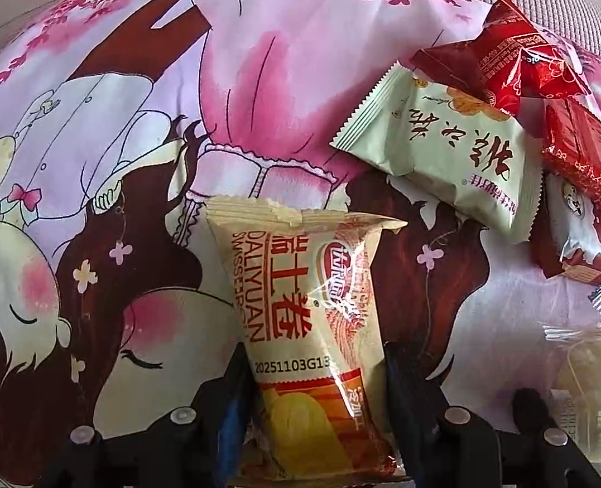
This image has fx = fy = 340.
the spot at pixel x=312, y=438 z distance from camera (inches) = 3
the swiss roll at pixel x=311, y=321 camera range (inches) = 3
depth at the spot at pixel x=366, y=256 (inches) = 4
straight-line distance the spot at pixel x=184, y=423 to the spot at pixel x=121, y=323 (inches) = 3
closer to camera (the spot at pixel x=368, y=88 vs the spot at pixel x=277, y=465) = spot at pixel x=277, y=465
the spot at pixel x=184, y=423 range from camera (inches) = 3
